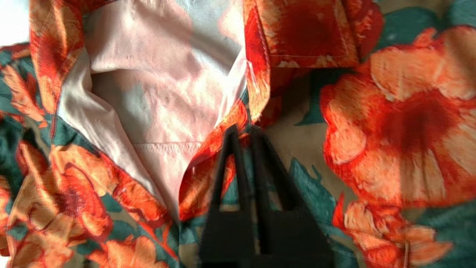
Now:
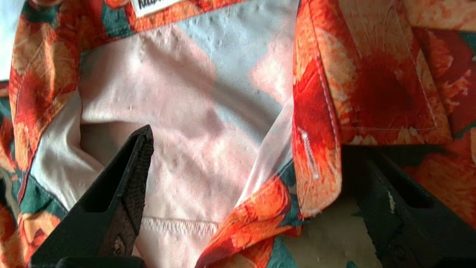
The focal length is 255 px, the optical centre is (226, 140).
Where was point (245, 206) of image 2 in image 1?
[220, 126]
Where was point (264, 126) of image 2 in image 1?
[230, 64]
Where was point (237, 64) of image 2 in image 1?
[208, 17]
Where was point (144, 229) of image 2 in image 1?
[148, 152]
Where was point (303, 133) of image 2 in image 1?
[249, 63]
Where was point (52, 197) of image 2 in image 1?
[76, 132]
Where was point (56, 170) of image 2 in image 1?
[77, 110]
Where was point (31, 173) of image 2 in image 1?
[57, 114]
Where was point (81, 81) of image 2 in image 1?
[86, 39]
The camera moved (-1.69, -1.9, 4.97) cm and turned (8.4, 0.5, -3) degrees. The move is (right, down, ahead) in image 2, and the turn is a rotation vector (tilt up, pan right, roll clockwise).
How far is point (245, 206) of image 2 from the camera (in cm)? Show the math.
Same point in image 1: (220, 126)
Lens distortion: small
Without the rotation = (220, 126) rotated by (-8.4, -0.5, 3) degrees = (218, 163)
Shift in y = 163 - 206 = -43 px
Pixels from centre = 163 - 140 = 23 px
Depth = (focal length * move down - pixels from centre * move ahead) / shift = (255 * (-1.9) - 23 * 4.97) / (-43) = (-484.5 - 114.31) / (-43) = -598.81 / (-43) = 13.9 cm
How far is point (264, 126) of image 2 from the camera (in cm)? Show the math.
Same point in image 1: (230, 64)
Lens distortion: small
Without the rotation = (230, 64) rotated by (-8.4, -0.5, 3) degrees = (231, 104)
Shift in x = 231 - 264 = -33 px
Pixels from centre = 231 - 226 = 5 px
Depth = (focal length * move right - pixels from centre * move ahead) / shift = (255 * (-1.69) - 5 * 4.97) / (-33) = (-430.95 - 24.85) / (-33) = -455.8 / (-33) = 13.8 cm
